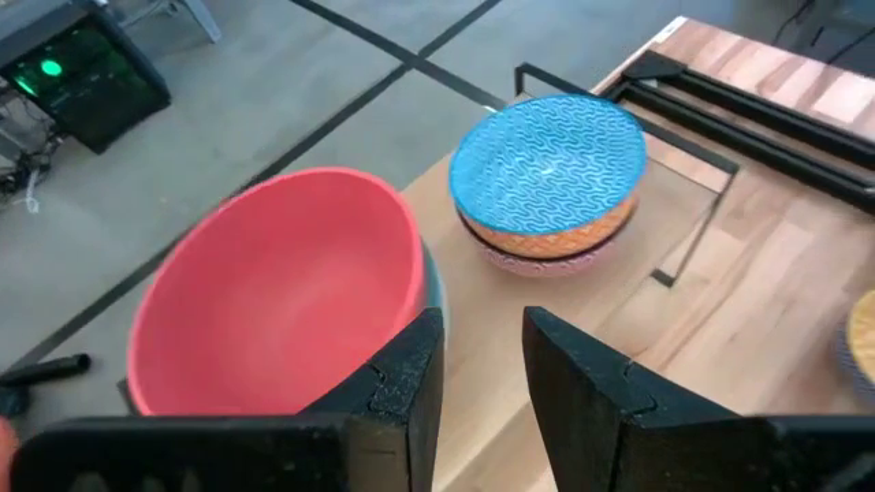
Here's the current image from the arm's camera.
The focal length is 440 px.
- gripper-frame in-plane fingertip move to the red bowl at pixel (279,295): 112 millimetres to the left; 67 millimetres down
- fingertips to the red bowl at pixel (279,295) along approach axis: 155 millimetres
